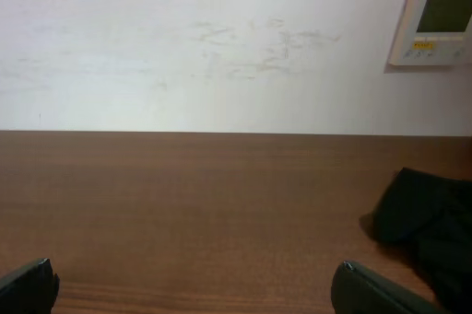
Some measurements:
The black fabric at <432, 212> lies to the gripper's right.
Counting only the direction the gripper points, the black fabric at <432, 212> is ahead of the jaw tips by 9.7 inches.
